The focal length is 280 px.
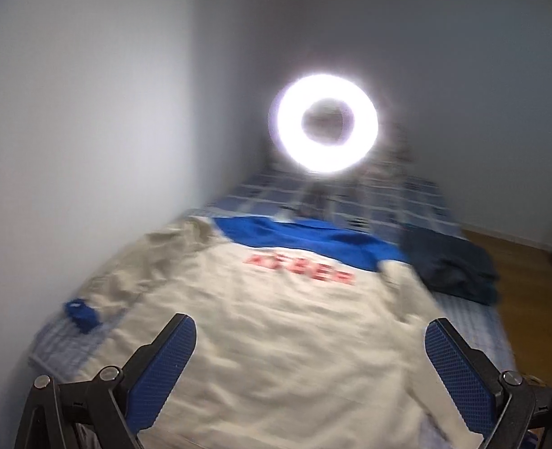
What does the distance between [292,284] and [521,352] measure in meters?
1.001

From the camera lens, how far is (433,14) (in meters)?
1.198

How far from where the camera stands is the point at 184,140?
885 millimetres

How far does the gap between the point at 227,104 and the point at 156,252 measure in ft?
2.271

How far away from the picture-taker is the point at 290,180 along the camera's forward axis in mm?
1362

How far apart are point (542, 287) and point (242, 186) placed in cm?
180.5

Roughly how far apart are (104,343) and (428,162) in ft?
6.343

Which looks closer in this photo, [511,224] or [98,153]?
[98,153]

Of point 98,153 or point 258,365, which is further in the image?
point 98,153

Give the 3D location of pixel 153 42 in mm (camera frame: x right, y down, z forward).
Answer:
(-365, -519, 614)

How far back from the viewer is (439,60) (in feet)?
4.361

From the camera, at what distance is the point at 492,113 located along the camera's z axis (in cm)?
132.3

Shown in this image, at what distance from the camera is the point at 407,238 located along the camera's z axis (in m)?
0.711

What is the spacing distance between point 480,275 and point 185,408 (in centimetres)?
69.0

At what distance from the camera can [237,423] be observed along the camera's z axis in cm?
30.9

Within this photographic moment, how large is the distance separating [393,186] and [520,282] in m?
0.965

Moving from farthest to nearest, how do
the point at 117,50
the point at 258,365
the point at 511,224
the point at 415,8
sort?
the point at 511,224 → the point at 415,8 → the point at 117,50 → the point at 258,365

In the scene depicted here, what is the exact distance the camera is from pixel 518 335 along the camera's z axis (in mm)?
768

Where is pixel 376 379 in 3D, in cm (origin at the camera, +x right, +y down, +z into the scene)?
(15.7, 25.0, 37.6)

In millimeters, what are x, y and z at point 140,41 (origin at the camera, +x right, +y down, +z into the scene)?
(-384, -496, 571)

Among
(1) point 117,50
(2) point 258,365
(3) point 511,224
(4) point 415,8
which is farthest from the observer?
(3) point 511,224

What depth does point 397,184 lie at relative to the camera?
141.4 cm

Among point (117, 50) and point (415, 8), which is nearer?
point (117, 50)
